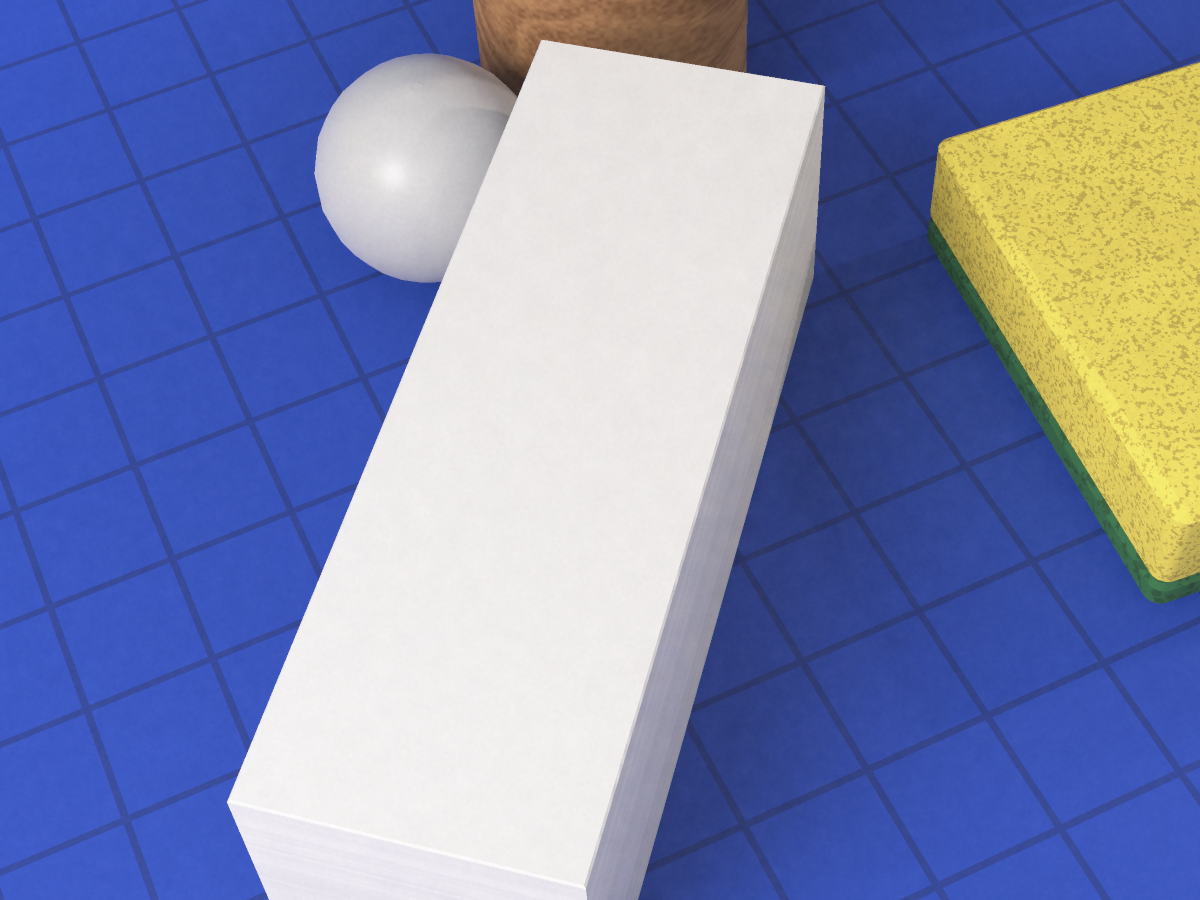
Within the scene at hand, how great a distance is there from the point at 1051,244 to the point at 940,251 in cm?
3.5

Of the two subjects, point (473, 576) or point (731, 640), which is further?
point (731, 640)

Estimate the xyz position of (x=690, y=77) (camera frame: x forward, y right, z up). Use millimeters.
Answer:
(361, 16, 65)

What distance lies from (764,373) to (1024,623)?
6.2 cm

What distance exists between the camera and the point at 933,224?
0.400 metres

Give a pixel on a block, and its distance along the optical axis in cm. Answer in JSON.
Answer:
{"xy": [549, 501], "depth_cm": 31.1}

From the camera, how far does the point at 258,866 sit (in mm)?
302

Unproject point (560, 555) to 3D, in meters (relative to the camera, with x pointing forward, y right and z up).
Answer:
(0.305, -0.006, -0.015)

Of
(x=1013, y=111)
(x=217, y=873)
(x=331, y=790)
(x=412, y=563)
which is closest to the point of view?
(x=331, y=790)

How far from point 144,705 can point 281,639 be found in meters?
0.025

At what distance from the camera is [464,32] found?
0.445 metres

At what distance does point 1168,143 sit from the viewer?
380mm

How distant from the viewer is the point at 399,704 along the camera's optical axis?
11.51 inches

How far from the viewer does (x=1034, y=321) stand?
365 mm

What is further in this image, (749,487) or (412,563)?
(749,487)

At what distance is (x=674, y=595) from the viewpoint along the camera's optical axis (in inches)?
11.89

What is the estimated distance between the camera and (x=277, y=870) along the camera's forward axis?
301 mm
